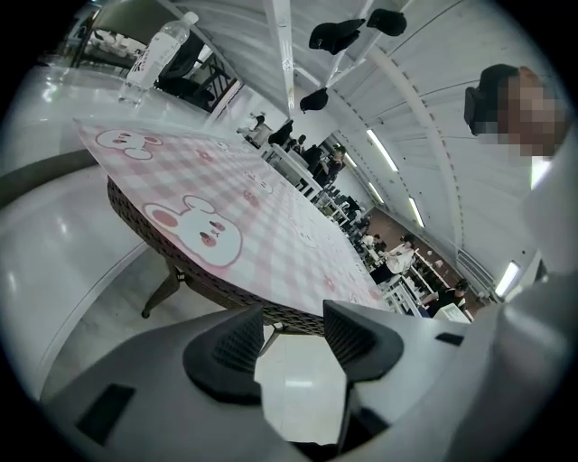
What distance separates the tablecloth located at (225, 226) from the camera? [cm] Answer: Depth: 13.3 cm.
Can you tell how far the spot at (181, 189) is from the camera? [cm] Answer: Roughly 11.5 cm from the viewpoint.
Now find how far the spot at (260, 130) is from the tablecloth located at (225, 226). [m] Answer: Estimated: 4.530 m.
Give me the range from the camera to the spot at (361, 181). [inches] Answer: Roughly 165.9 in.
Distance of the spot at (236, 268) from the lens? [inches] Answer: Looks like 4.2 in.
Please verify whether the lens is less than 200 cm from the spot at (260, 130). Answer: No
